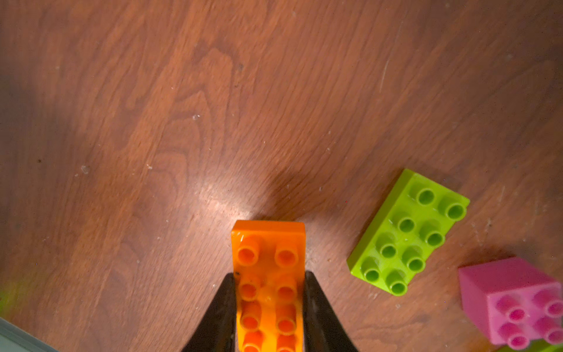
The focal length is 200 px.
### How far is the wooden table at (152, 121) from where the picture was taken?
~11.5 centimeters

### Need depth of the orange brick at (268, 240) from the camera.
~8.2 centimeters

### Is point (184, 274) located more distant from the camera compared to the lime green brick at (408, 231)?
yes

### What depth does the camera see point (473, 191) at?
~10.9 centimeters

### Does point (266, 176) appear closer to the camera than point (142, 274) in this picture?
yes

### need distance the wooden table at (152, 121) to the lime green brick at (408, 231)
~15.2 centimeters

